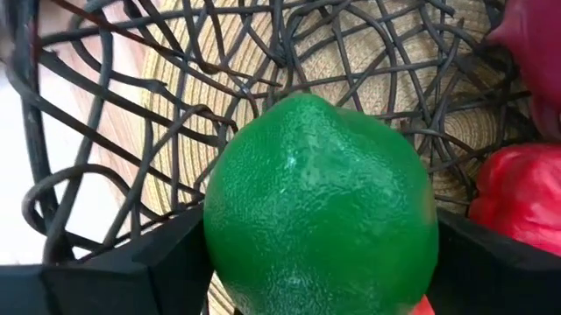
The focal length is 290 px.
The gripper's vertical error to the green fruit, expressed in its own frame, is 2 cm up.
